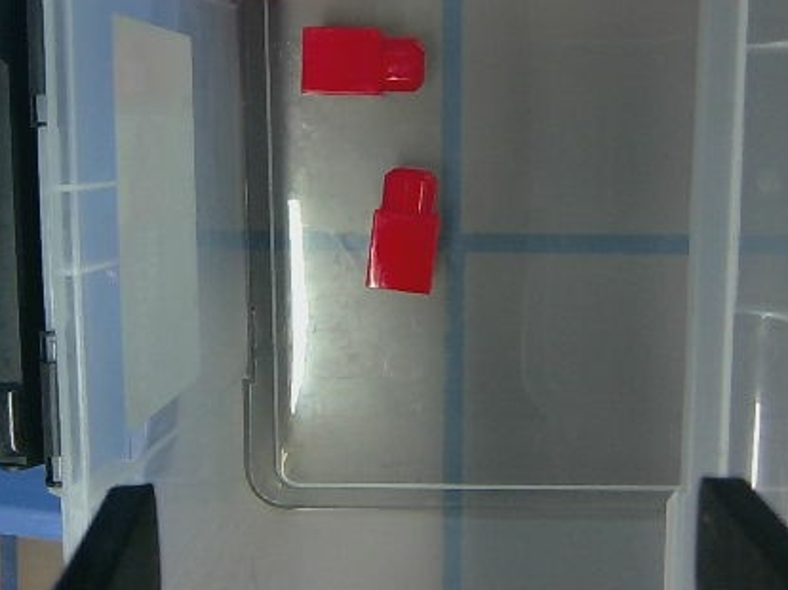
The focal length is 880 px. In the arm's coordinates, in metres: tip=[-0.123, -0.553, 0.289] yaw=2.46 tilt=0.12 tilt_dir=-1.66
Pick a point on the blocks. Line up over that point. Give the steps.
Blocks: at (364, 61)
Spot straight below the gripper: (422, 299)
Error right in the picture ≈ -0.023 m
Error up in the picture ≈ 0.111 m
Picture right, in the arm's axes = (cos(yaw), sin(yaw)) = (cos(2.46), sin(2.46)) = (-0.777, 0.630)
Picture up, in the arm's axes = (-sin(yaw), cos(yaw)) = (-0.630, -0.777)
Move = error right · picture right + error up · picture up = -0.023 · (-0.777, 0.630) + 0.111 · (-0.630, -0.777) = (-0.052, -0.101) m
New position = tip + move = (-0.123, -0.553) + (-0.052, -0.101) = (-0.175, -0.654) m
Length of the move = √((-0.052)² + (-0.101)²) = 0.114 m
Lined up to begin with (within 0.02 m)? 0.114 ≥ 0.02, so no
